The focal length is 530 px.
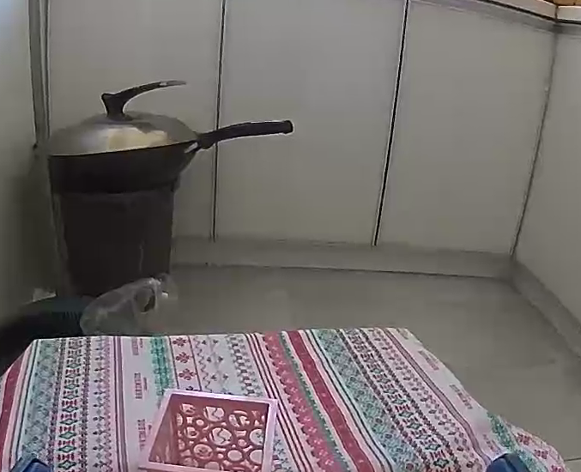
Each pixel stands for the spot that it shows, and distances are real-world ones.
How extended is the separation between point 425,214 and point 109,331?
2.778 feet

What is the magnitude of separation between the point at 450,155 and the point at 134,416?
3.454 ft

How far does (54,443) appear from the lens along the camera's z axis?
40.2 cm

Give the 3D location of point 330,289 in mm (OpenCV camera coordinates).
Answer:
(99, 131, 1298)

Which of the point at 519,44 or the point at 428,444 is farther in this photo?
the point at 519,44

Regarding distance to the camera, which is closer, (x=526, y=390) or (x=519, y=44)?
(x=526, y=390)

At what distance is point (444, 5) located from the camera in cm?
112.9

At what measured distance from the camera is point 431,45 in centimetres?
116.3

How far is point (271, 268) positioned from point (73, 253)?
1.713ft

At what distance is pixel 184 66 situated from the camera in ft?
3.707

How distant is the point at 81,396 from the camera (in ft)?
1.525

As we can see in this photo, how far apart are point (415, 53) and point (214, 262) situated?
71.3 centimetres

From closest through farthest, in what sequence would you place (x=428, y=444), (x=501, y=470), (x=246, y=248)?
1. (x=501, y=470)
2. (x=428, y=444)
3. (x=246, y=248)

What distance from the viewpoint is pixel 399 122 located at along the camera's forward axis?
1229 millimetres

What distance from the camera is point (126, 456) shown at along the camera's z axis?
39.5 centimetres

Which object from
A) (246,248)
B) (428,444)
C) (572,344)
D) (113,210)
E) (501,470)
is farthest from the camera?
(246,248)

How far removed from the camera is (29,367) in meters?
0.503

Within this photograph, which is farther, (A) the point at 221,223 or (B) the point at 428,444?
(A) the point at 221,223

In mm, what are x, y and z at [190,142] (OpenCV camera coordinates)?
(-179, -171, 938)

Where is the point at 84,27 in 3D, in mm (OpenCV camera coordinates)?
(-452, -483, 1066)

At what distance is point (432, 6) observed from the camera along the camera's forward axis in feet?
3.698

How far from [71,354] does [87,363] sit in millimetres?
29

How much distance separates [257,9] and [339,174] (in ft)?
1.426
